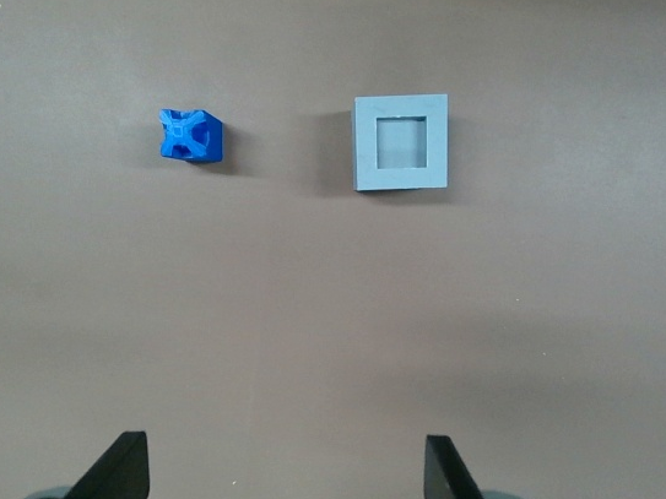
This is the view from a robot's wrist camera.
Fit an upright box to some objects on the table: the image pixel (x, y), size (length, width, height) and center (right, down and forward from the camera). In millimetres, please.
blue plastic cube: [193, 135], [56, 46, 68], [-148, -119, 507] mm

